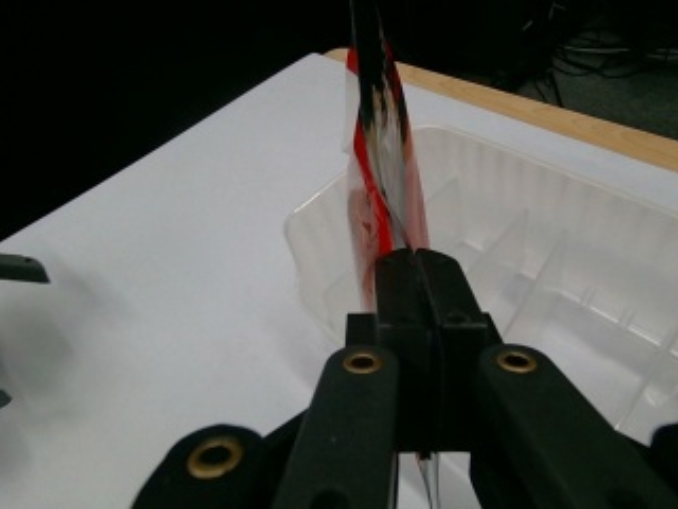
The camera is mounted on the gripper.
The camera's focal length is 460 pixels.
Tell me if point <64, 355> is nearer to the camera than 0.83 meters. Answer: Yes.
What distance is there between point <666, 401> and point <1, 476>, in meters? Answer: 0.411 meters.
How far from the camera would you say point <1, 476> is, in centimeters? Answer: 31.1 centimeters.
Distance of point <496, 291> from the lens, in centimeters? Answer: 31.4 centimeters.
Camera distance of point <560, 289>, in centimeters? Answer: 30.1 centimeters.
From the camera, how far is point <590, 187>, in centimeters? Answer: 24.1 centimeters.
